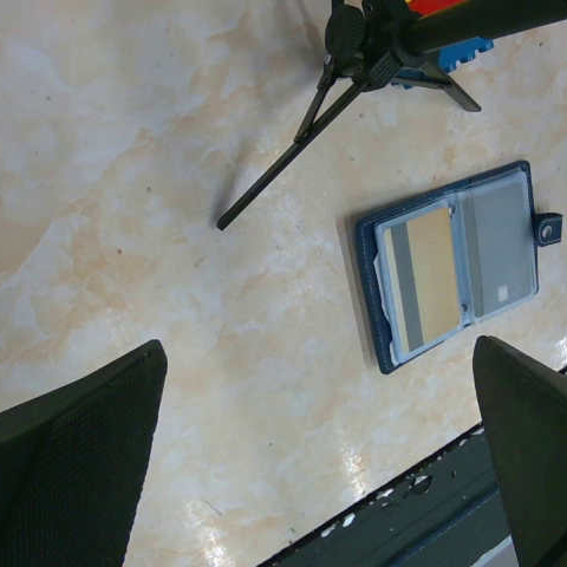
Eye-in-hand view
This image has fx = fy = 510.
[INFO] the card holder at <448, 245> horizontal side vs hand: right
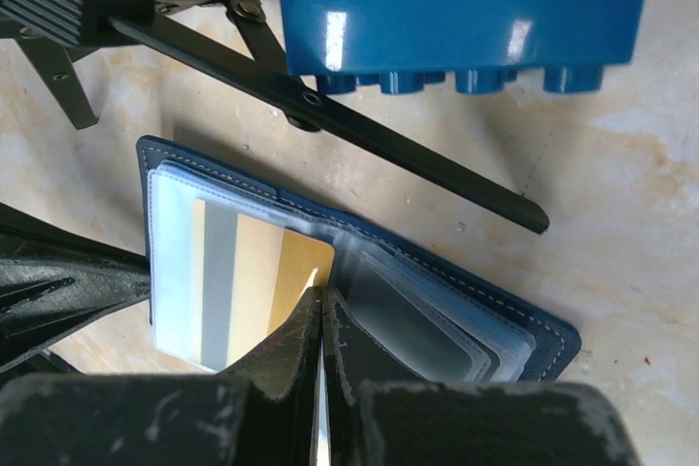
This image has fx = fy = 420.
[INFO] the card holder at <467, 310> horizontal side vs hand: right
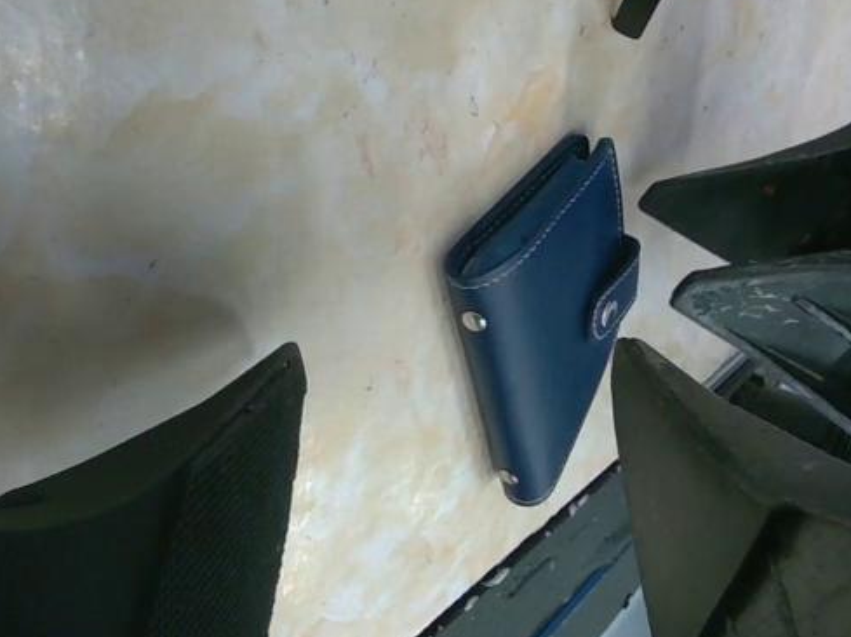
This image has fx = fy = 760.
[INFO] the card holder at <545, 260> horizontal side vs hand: right
